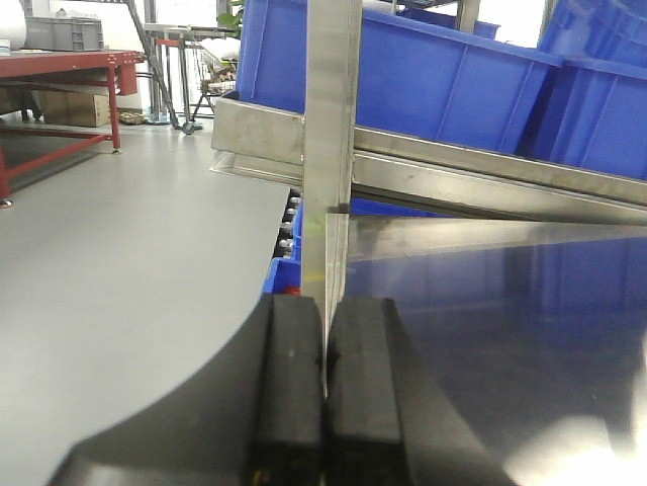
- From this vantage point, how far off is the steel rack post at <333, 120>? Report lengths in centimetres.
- Roughly 60.1 centimetres from the viewpoint.
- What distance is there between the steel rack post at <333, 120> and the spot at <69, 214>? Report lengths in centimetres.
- 229.3 centimetres
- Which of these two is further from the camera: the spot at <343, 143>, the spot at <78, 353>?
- Farther: the spot at <78, 353>
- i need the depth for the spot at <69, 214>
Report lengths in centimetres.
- Somewhere near 252.1 centimetres.
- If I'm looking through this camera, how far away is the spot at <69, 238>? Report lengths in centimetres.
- Around 224.7 centimetres.
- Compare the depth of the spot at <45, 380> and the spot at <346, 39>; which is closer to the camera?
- That's the spot at <346, 39>.
